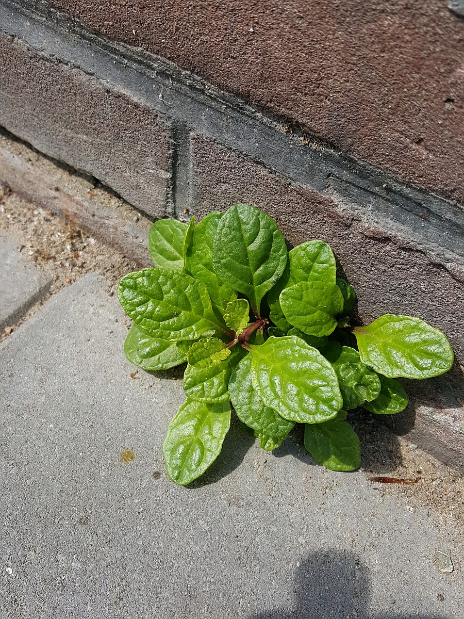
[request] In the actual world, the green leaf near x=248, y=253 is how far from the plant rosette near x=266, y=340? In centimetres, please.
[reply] approx. 4.6 cm
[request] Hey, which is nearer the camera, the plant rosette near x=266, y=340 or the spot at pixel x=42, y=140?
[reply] the plant rosette near x=266, y=340
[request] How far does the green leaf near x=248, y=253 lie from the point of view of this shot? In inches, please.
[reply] approx. 14.9 in
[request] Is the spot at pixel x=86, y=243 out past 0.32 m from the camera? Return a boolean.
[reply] true
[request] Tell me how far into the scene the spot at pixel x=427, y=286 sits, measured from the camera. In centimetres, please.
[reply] approx. 35.6 cm
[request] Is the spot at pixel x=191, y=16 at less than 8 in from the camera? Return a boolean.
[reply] false
